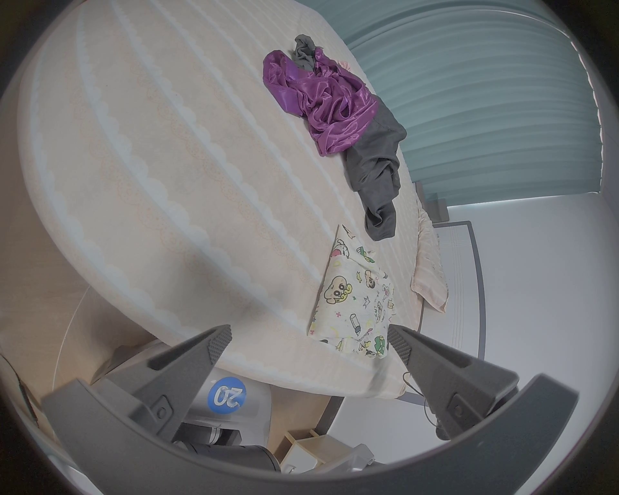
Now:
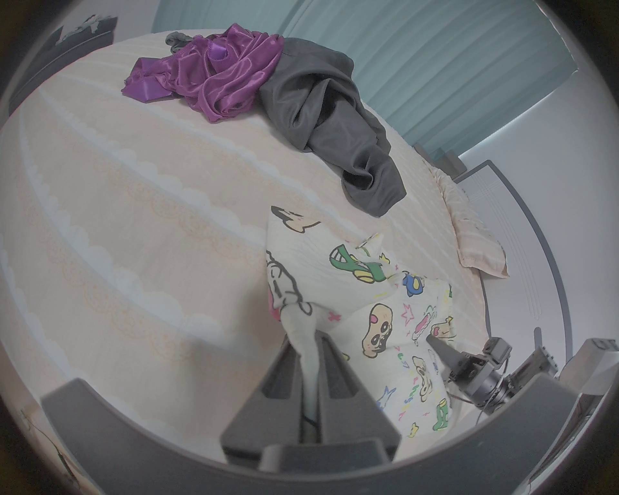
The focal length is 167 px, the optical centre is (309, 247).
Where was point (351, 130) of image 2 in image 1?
[383, 190]
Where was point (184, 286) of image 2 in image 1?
[311, 251]
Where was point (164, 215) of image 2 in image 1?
[307, 215]
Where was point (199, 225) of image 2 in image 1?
[318, 226]
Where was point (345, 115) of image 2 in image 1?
[384, 179]
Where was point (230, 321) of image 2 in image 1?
[322, 270]
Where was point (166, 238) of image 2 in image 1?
[307, 228]
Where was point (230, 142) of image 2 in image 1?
[329, 177]
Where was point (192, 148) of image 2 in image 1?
[315, 175]
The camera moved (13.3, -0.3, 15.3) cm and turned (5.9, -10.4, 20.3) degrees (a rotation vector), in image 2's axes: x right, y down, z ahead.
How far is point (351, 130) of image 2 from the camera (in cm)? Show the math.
Match in image 1: (383, 190)
Lens distortion: too large to triangulate
Depth ≈ 20.1 cm
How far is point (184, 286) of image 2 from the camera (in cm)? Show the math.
Match in image 1: (311, 251)
Lens distortion: too large to triangulate
Depth ≈ 8.9 cm
